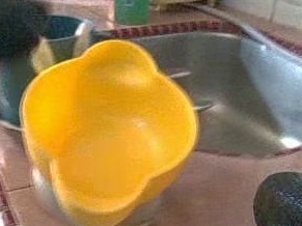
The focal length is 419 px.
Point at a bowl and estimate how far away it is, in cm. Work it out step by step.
Pixel: (110, 144)
Edges: (28, 86), (175, 179)
Size in the image = √((175 − 28)² + (179 − 86)²) = 174 px
True size ≈ 10.4 cm
Distance from the camera = focal length × true size ÷ size in the image = 419 × 10.4 ÷ 174 = 25.0 cm
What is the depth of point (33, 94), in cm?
25.3
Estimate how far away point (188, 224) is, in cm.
26.8
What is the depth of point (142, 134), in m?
0.275
